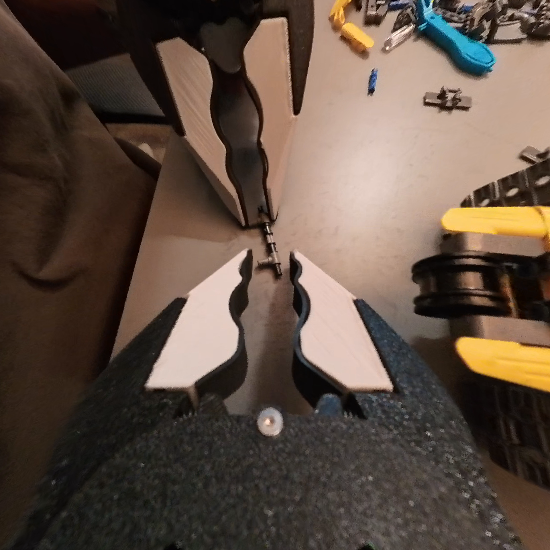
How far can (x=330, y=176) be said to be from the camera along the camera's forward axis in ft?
0.603

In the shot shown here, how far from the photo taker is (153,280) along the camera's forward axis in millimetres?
161

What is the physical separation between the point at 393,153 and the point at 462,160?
5.4 centimetres

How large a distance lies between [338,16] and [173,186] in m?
0.233

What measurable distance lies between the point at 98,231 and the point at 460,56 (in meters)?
0.341

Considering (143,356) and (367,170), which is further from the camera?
(367,170)

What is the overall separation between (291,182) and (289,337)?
0.118 metres

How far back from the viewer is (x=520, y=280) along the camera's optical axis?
9.4 centimetres

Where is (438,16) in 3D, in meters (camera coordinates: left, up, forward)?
(-0.155, 0.244, 0.218)

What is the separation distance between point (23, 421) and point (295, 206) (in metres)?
0.210

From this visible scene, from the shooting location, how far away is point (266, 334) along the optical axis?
0.150 meters

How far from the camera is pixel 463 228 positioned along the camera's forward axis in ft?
0.297

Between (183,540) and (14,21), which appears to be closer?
(183,540)

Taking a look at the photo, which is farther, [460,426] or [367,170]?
[367,170]

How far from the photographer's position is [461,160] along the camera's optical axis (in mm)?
185

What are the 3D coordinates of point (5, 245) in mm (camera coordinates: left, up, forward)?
(153, 17, 131)

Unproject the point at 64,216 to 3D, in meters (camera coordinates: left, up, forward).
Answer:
(0.142, 0.039, 0.155)

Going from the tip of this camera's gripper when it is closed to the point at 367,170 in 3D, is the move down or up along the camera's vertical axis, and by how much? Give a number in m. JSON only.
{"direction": "up", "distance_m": 0.069}

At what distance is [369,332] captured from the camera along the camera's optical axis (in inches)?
3.13

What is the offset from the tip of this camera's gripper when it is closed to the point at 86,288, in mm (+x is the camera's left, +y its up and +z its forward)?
(127, -24, 2)

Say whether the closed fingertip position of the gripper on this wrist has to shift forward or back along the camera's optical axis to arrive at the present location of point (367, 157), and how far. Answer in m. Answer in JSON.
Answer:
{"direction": "forward", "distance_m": 0.035}

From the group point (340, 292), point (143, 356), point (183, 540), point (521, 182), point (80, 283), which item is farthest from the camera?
point (80, 283)

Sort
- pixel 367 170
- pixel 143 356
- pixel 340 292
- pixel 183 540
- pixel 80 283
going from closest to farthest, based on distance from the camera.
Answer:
pixel 183 540 < pixel 143 356 < pixel 340 292 < pixel 80 283 < pixel 367 170

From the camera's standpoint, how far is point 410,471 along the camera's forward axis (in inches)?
1.76

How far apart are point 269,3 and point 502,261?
0.518ft

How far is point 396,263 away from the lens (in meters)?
0.162

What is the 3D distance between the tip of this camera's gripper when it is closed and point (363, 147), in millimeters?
123
